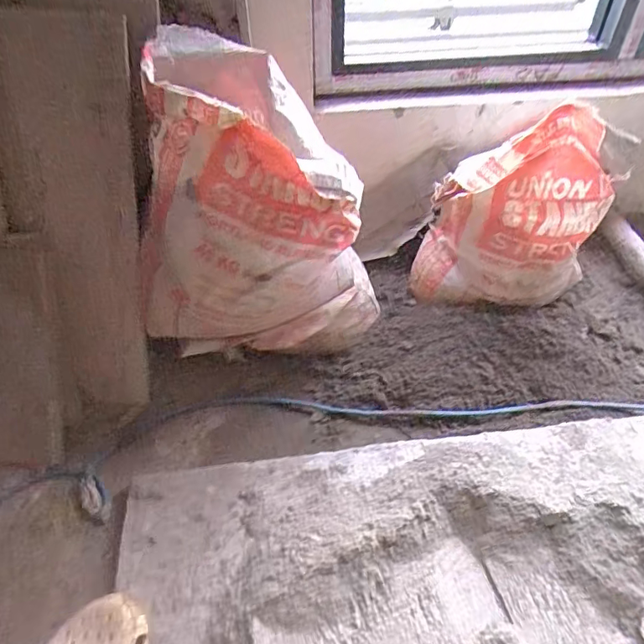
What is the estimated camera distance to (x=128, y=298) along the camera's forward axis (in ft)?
2.572

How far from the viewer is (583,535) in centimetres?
63.0

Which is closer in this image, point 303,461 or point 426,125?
point 303,461

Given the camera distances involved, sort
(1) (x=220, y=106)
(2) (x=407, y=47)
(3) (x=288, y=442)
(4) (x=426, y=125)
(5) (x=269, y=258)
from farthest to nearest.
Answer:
(2) (x=407, y=47), (4) (x=426, y=125), (3) (x=288, y=442), (5) (x=269, y=258), (1) (x=220, y=106)

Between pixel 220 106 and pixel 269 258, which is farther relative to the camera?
pixel 269 258

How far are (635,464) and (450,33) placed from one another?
1.958 meters

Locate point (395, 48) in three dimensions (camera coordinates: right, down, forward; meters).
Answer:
(0.290, -1.083, 1.996)

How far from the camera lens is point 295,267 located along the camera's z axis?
0.712m

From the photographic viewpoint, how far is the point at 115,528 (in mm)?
696

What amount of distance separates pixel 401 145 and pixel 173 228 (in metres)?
0.484

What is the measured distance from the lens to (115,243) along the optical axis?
743 mm

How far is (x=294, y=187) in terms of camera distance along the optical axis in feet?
2.193

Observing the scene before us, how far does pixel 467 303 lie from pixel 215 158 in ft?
1.665

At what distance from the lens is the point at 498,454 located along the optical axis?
73.6 cm

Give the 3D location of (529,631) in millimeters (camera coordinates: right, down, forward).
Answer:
(241, 359, 586)

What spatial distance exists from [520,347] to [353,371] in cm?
28.5

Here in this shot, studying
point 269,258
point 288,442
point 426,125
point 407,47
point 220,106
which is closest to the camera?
point 220,106

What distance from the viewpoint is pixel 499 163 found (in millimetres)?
805

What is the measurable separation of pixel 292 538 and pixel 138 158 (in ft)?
1.734

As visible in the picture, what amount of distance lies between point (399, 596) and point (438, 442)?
23.3cm

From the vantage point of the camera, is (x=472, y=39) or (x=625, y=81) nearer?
(x=625, y=81)

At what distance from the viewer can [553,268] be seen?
0.873 metres

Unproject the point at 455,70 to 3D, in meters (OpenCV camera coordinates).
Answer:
(0.242, -0.455, 0.911)
